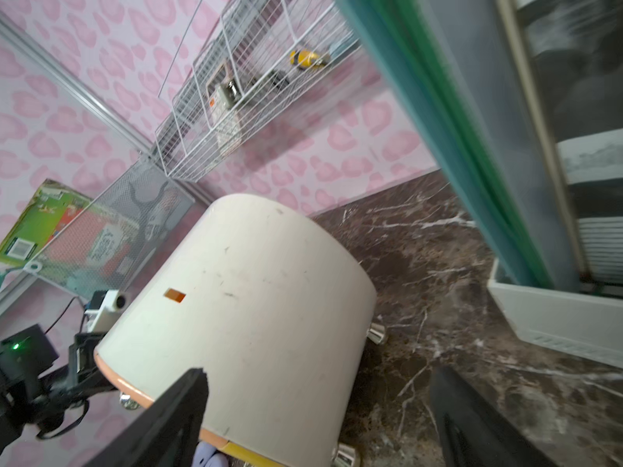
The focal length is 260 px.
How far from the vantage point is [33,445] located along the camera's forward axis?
57.9cm

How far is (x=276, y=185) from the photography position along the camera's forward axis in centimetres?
73.9

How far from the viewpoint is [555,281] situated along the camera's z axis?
187 millimetres

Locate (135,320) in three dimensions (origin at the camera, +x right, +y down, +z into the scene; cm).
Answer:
(-13.2, 6.0, 19.7)

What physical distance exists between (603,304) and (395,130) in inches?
15.82

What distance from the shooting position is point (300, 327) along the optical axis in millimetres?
214

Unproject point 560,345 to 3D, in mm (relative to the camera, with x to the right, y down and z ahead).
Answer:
(203, 85, 210)

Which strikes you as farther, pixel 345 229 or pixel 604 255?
pixel 345 229

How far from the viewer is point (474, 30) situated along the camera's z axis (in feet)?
0.401

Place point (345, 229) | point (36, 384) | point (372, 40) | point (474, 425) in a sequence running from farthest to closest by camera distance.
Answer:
point (345, 229) > point (36, 384) > point (372, 40) > point (474, 425)

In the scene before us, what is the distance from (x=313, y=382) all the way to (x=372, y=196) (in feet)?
1.356

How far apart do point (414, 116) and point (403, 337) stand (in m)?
0.267

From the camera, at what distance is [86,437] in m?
0.632

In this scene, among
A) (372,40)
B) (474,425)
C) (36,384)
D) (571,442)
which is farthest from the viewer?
(36,384)

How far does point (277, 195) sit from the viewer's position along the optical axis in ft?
2.511

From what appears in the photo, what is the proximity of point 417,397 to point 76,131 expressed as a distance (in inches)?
38.03

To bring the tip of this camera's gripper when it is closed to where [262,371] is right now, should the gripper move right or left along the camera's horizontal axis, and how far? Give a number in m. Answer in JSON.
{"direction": "left", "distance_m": 0.037}

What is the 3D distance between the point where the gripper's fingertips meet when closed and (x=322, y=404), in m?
0.144

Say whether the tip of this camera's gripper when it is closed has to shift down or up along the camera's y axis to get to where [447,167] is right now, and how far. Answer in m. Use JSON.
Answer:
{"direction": "up", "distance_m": 0.085}

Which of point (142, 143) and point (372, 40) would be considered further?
point (142, 143)

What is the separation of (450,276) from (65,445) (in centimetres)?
89.4

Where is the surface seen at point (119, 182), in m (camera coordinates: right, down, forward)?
(-0.517, -0.128, 0.710)

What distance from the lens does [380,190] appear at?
554 millimetres

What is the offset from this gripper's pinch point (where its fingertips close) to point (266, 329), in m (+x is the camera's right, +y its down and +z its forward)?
(-0.036, 0.017, 0.104)

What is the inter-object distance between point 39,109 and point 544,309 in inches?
41.29

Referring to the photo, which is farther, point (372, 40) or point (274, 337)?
point (274, 337)

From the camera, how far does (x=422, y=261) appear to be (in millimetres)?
369
